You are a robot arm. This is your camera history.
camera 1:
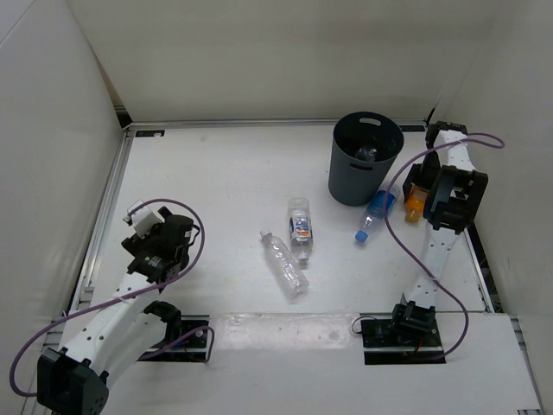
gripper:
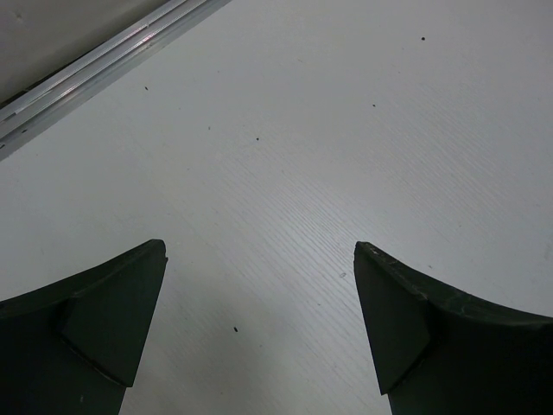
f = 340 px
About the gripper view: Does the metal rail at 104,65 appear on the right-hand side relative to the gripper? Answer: No.
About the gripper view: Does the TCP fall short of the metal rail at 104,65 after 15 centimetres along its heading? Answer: Yes.
